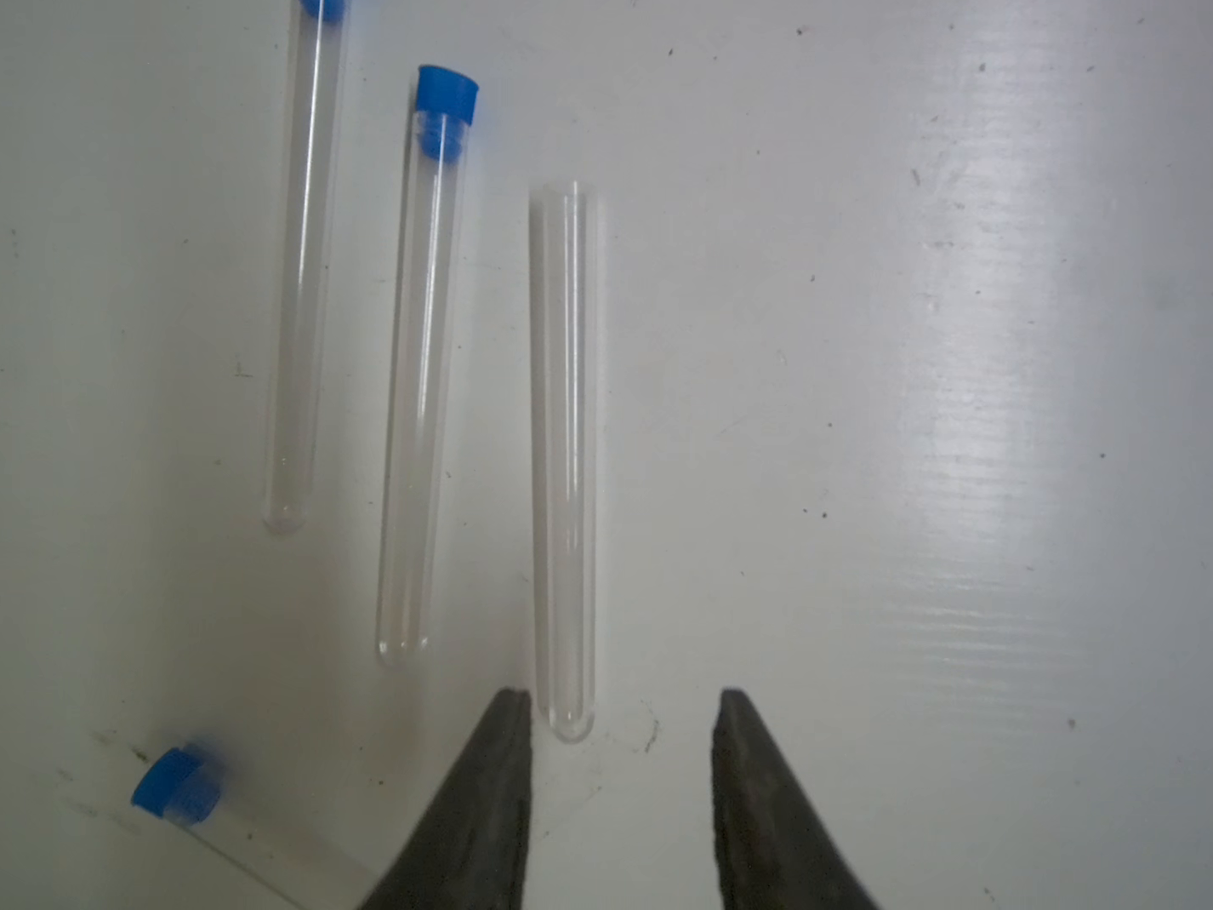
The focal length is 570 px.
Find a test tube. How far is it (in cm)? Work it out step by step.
Position in the image: (446, 95)
Edge pixels: (393, 667), (447, 70)
Apparent size = √((447 - 393)² + (667 - 70)²) = 599 px
Real size ≈ 16.7 cm
Depth = focal length × real size / apparent size = 570 × 16.7 / 599 = 15.9 cm
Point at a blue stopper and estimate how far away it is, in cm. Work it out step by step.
Position in the image: (179, 791)
Edge pixels: (149, 768), (213, 809)
Apparent size = √((213 - 149)² + (809 - 768)²) = 76 px
Real size ≈ 2.3 cm
Depth = focal length × real size / apparent size = 570 × 2.3 / 76 = 17.2 cm
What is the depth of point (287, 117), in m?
0.173
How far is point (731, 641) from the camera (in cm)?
16.9
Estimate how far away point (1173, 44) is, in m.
0.149
